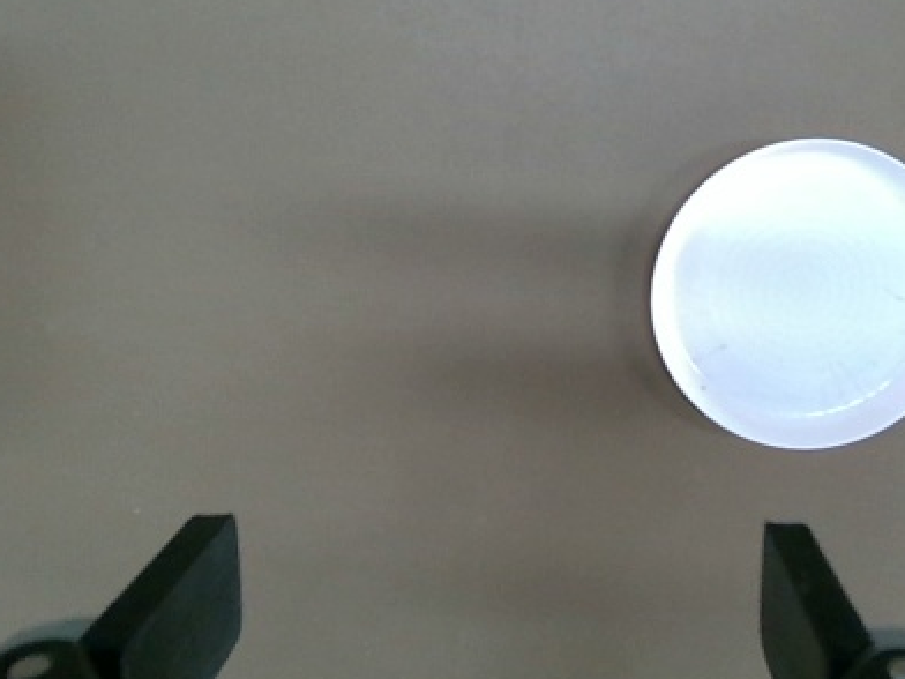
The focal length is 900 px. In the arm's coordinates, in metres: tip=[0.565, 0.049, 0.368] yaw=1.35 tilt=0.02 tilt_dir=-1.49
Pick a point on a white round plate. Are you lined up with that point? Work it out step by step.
White round plate: at (811, 294)
Going straight down, the gripper lands at: (555, 243)
Offset right in the picture ~ 0.152 m
Offset up in the picture ~ -0.032 m
Picture right, in the arm's axes = (cos(yaw), sin(yaw)) = (cos(1.35), sin(1.35)) = (0.219, 0.976)
Picture up, in the arm's axes = (-sin(yaw), cos(yaw)) = (-0.976, 0.219)
Move = offset right * picture right + offset up * picture up = 0.152 * (0.219, 0.976) + (-0.032) * (-0.976, 0.219) = (0.065, 0.141) m
Target = tip + move = (0.565, 0.049) + (0.065, 0.141) = (0.630, 0.190) m
Distance to move = sqrt(0.065**2 + 0.141**2) = 0.155 m
Lined up (within 0.02 m)? 0.155 >= 0.02, so no
